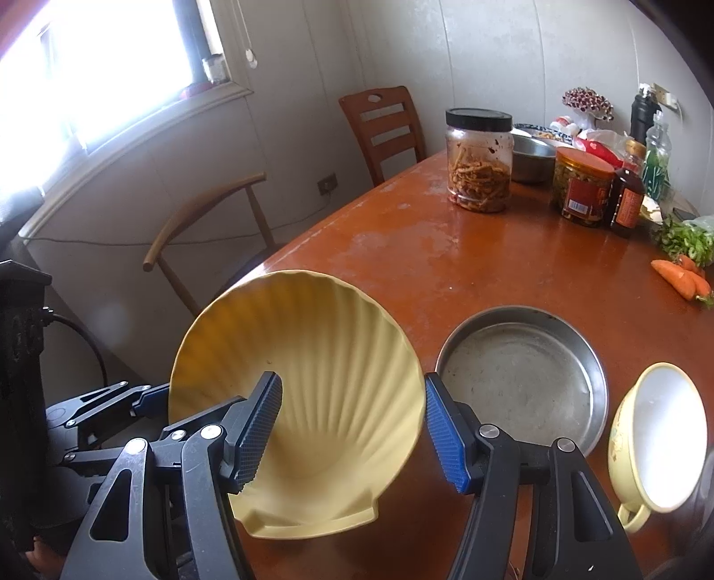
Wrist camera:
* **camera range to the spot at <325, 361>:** 0.148 m
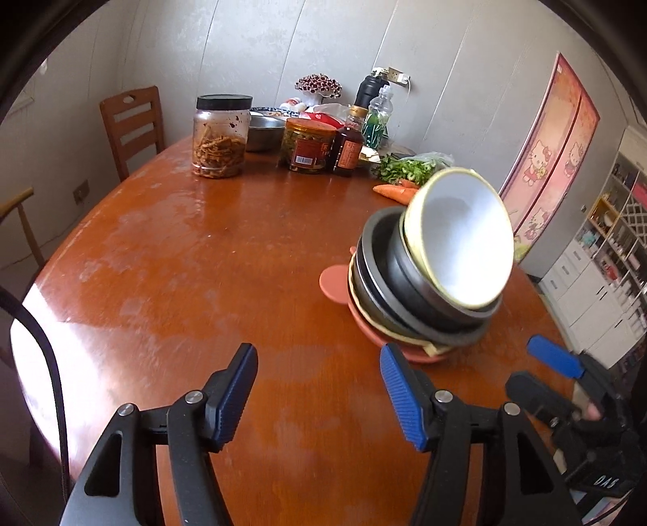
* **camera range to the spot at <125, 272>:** 0.194 m
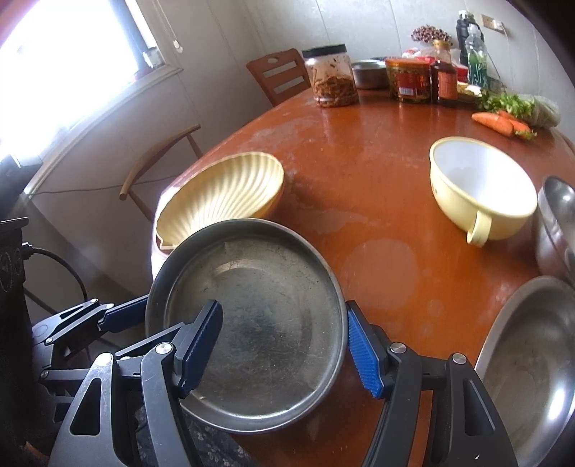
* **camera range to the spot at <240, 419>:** 0.097 m
